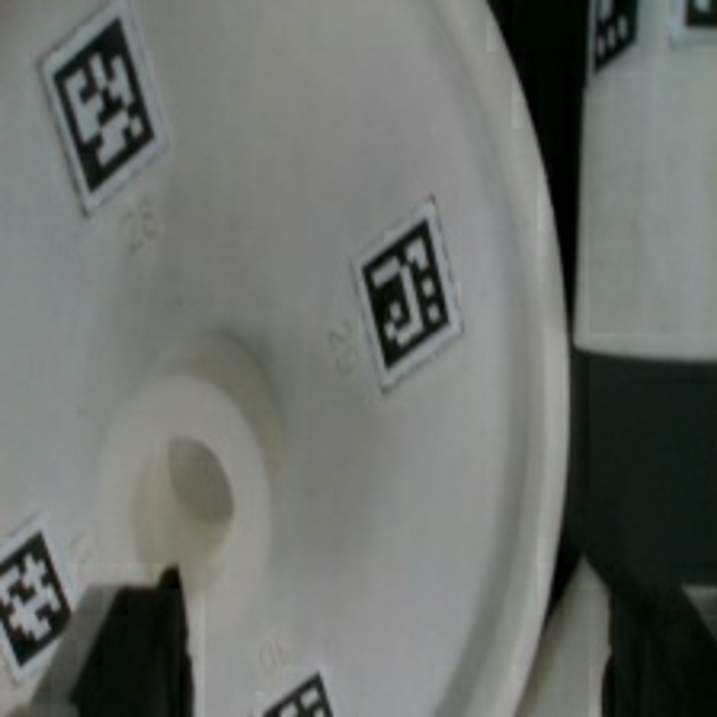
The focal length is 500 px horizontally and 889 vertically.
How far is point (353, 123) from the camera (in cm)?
13.3
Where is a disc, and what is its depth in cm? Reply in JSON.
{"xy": [305, 193], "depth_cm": 13.4}
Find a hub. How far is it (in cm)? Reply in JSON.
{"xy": [193, 488], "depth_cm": 14.6}
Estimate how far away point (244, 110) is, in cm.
13.1
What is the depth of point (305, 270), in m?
0.137
